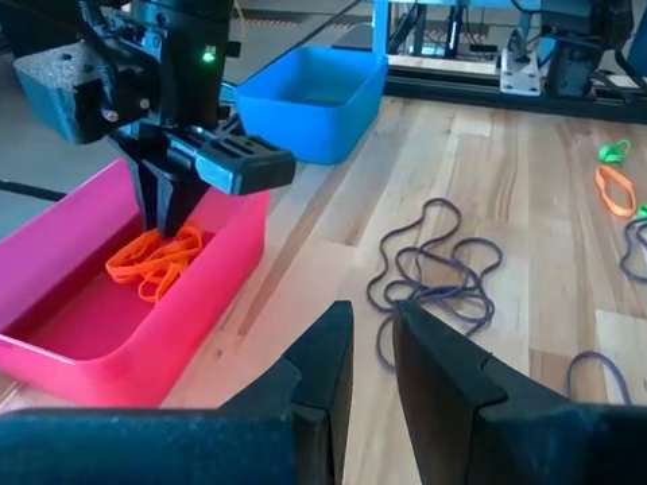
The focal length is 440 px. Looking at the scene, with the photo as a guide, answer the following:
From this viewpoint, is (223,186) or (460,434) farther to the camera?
(223,186)

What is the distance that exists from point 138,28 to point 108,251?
0.17m

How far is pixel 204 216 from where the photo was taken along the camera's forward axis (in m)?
0.37

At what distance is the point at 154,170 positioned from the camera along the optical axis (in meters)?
0.29

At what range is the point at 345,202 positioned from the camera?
407mm

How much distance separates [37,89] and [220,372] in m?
0.18

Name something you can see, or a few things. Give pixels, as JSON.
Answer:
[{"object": "pink basket", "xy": [37, 337]}]

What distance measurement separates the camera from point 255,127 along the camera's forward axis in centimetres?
46.2

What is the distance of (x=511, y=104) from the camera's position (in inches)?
22.01

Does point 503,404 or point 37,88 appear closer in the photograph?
point 503,404

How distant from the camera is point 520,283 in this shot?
1.047ft

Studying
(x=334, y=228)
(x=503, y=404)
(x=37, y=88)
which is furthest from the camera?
(x=334, y=228)

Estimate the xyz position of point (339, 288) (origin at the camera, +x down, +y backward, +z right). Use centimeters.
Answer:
(3.4, -32.2, 1.2)

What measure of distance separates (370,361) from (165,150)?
0.624 ft

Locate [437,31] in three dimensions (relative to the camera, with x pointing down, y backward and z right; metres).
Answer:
(-1.382, -2.837, 0.748)

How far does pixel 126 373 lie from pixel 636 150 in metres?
0.54

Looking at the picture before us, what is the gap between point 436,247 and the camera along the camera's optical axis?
1.161 feet

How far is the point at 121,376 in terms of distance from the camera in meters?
0.21
